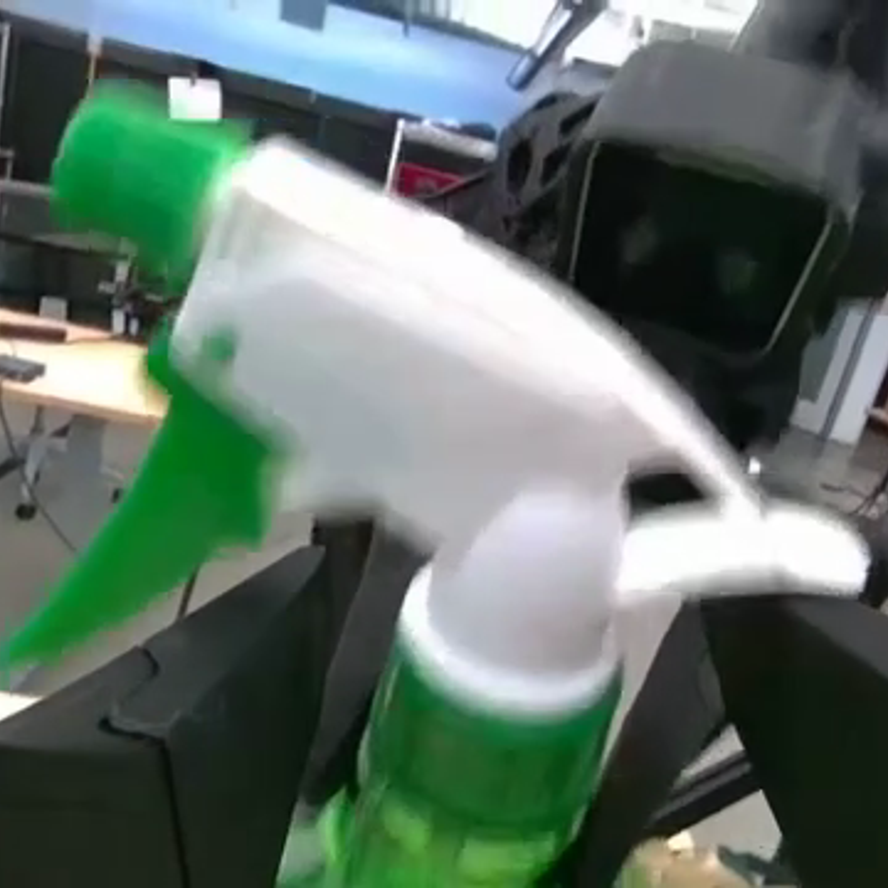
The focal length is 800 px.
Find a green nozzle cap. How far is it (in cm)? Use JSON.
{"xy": [144, 161], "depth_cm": 7.4}
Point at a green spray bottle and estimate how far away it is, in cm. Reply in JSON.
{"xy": [398, 381], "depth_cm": 8.1}
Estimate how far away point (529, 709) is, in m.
0.089
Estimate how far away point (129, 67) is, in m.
4.490
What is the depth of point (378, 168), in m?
4.683
